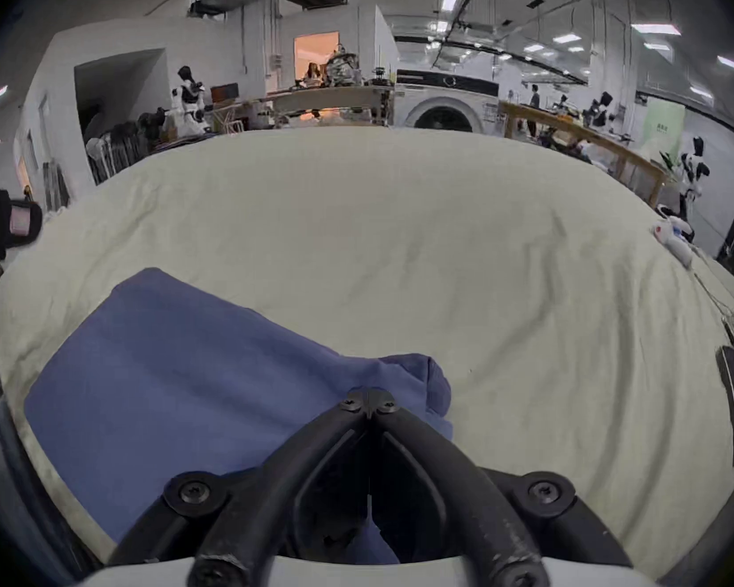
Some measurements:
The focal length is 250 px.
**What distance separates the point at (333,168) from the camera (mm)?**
385 mm.

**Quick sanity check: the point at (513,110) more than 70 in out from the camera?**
No.

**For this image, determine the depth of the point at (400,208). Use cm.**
27.9 cm.

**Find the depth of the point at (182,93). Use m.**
2.056 m.

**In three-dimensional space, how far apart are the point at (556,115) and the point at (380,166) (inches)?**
60.4 in.

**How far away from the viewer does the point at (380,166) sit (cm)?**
38.9 cm.

